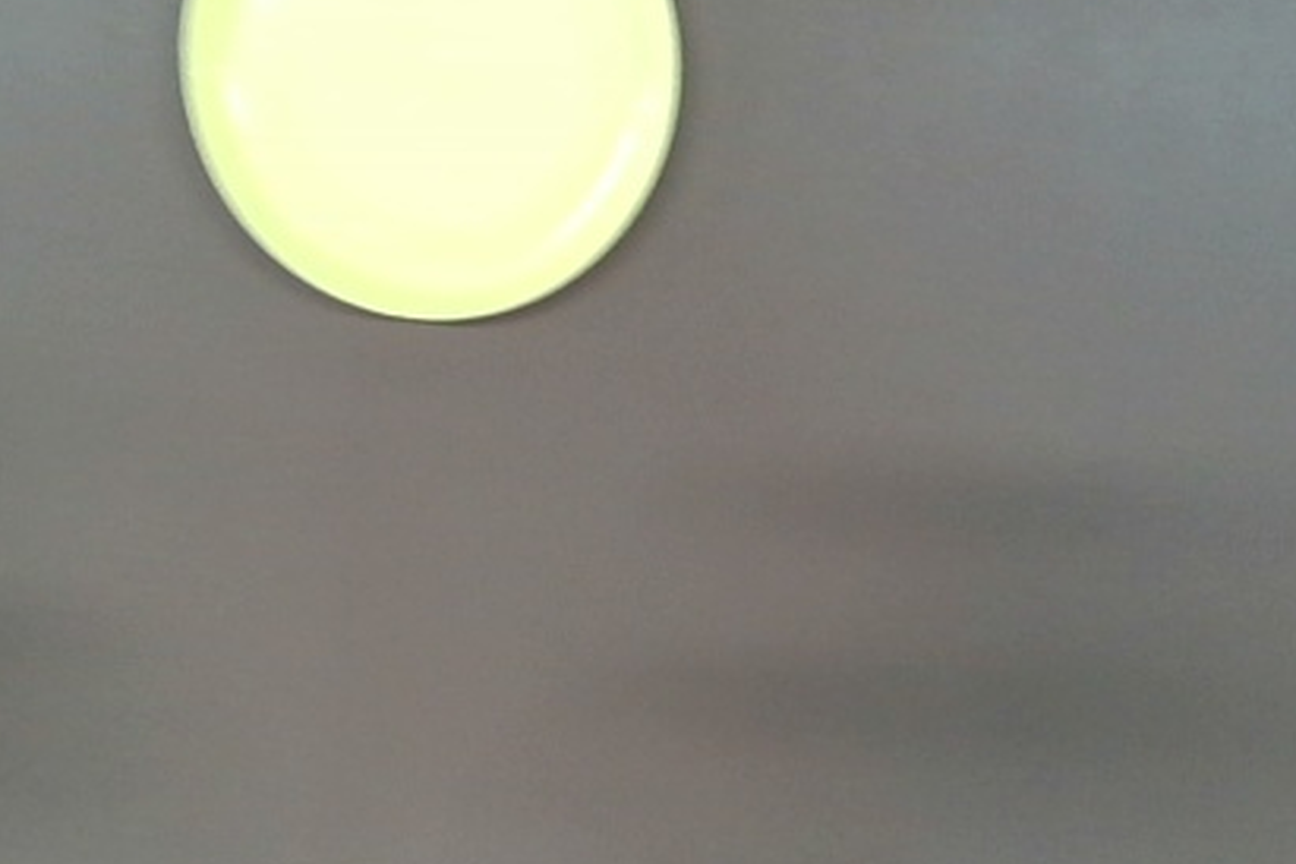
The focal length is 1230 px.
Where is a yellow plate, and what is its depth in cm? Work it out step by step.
Position in the image: (433, 48)
Opposite edges: (181, 59), (679, 59)
Size in the image = 679 - 181 = 498 px
Real size ~ 18.9 cm
Distance = focal length * real size / size in the image = 1230 * 18.9 / 498 = 46.7 cm
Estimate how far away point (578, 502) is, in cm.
53.1
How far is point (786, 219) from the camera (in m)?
0.49
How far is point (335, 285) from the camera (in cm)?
49.2
